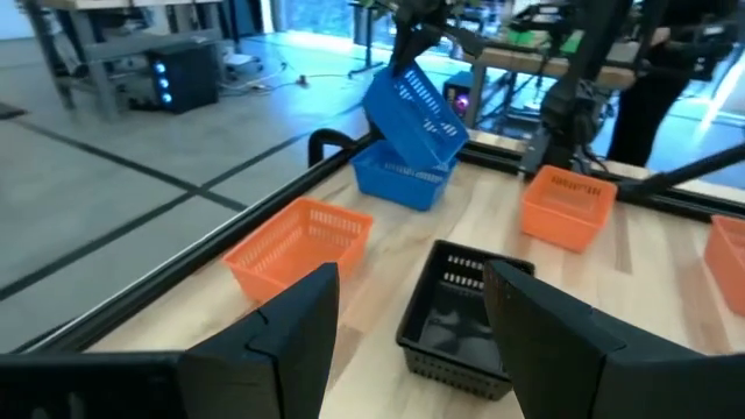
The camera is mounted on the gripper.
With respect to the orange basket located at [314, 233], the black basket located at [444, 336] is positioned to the right in the frame.
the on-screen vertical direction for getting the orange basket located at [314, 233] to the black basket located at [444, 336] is down
